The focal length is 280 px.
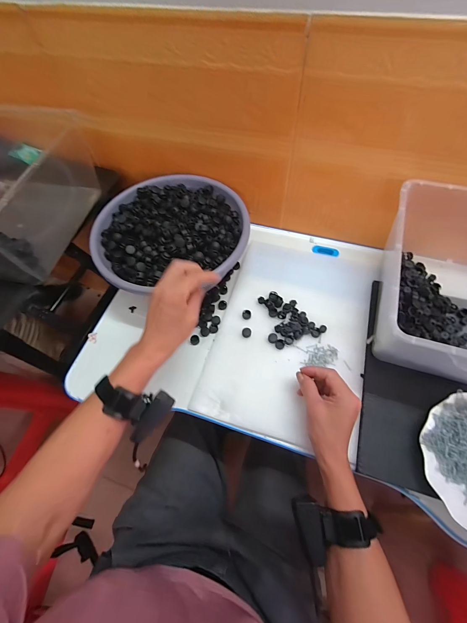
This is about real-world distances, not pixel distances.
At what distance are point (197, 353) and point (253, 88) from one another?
446 millimetres

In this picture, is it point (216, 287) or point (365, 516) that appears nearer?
point (365, 516)

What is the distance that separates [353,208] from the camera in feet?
1.823

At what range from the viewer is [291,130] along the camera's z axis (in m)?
0.468

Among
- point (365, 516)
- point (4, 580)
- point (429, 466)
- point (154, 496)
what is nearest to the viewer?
point (4, 580)

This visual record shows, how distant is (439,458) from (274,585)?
0.979 ft

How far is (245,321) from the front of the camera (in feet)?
1.731

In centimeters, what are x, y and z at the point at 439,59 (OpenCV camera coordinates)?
(25.3, -30.8, 34.0)

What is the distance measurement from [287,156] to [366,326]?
1.135 feet

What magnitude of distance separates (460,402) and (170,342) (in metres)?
0.433

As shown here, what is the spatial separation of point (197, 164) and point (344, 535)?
74.6cm

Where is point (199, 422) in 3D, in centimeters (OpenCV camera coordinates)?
(-7.7, 24.9, 62.3)

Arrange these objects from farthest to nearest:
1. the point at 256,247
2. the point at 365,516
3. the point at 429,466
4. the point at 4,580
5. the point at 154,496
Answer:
the point at 256,247 > the point at 154,496 > the point at 429,466 > the point at 365,516 > the point at 4,580

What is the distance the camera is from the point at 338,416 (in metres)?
0.373

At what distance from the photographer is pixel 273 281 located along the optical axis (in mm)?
591

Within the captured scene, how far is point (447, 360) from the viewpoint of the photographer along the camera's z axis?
43.1 cm

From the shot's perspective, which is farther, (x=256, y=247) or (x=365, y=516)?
(x=256, y=247)

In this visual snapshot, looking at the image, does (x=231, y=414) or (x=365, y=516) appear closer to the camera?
(x=365, y=516)

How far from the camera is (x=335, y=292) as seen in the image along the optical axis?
0.568m

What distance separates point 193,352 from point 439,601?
3.322 ft

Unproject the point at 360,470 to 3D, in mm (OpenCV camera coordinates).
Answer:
(182, 227, 397)

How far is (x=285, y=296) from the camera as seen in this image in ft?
1.879

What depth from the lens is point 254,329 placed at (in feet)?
1.692
